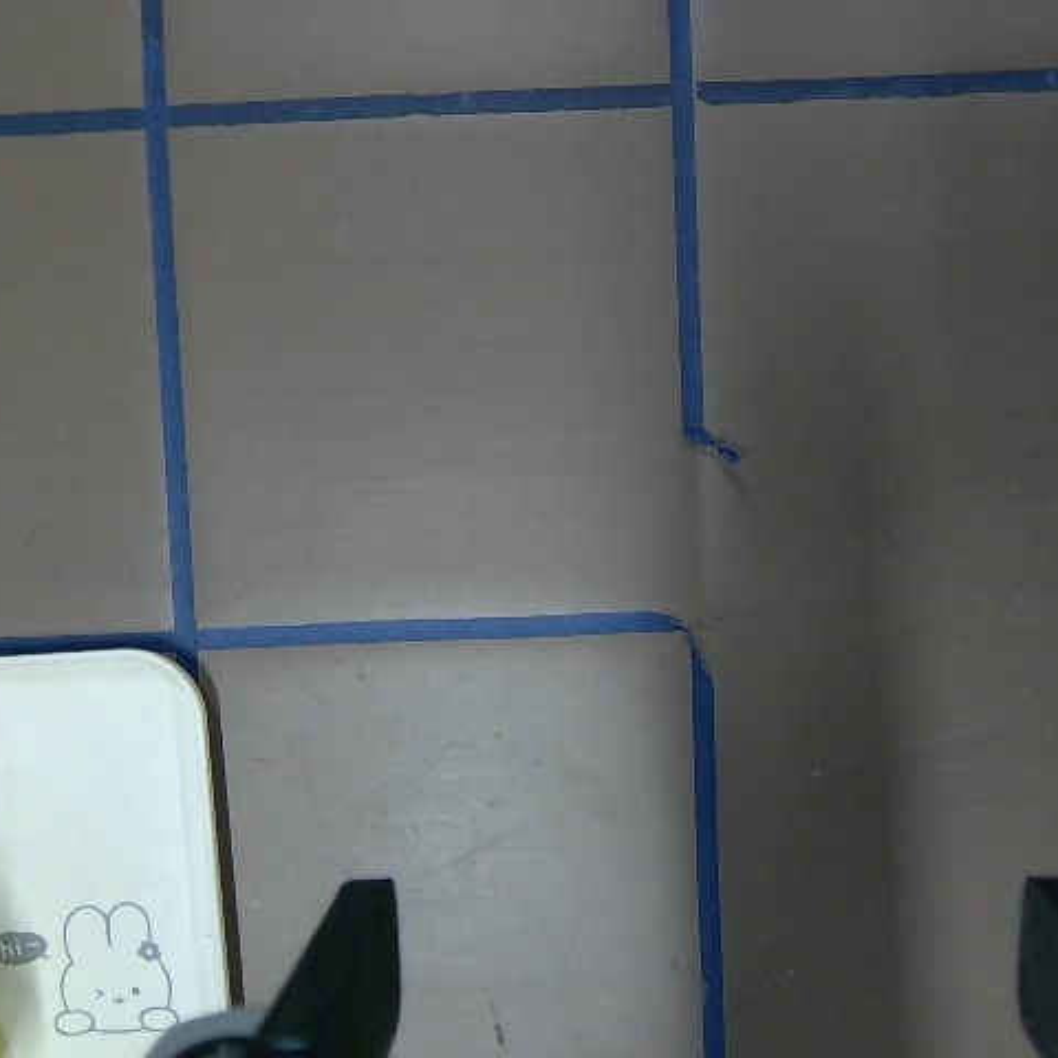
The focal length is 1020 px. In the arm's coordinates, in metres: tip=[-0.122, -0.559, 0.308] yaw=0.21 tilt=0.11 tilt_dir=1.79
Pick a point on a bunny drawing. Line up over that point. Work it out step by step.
Bunny drawing: pixel (117, 990)
Where the gripper would land: (673, 656)
Error right in the picture ~ -0.268 m
Error up in the picture ~ -0.157 m
Picture right, in the arm's axes = (cos(yaw), sin(yaw)) = (cos(0.21), sin(0.21)) = (0.978, 0.208)
Picture up, in the arm's axes = (-sin(yaw), cos(yaw)) = (-0.208, 0.978)
Move = error right * picture right + error up * picture up = -0.268 * (0.978, 0.208) + (-0.157) * (-0.208, 0.978) = (-0.229, -0.209) m
New position = tip + move = (-0.122, -0.559) + (-0.229, -0.209) = (-0.351, -0.768) m
Distance to move = sqrt((-0.229)**2 + (-0.209)**2) = 0.310 m
Lined up to begin with (within 0.02 m)? 0.310 >= 0.02, so no
